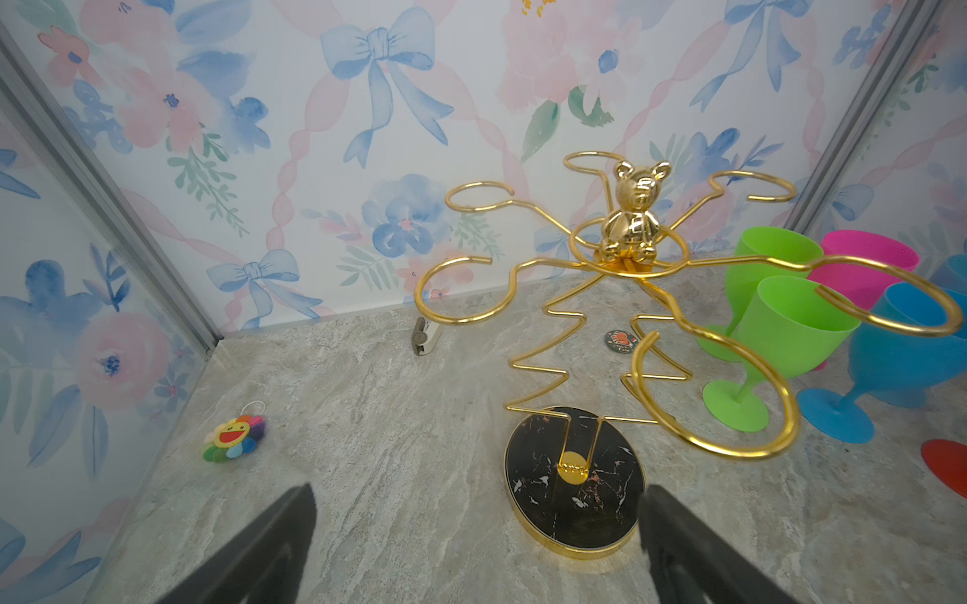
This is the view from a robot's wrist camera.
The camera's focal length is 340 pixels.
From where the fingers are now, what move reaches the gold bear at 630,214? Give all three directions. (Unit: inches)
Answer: Approximately 3.5 in to the right, 1.9 in up and 5.1 in forward.
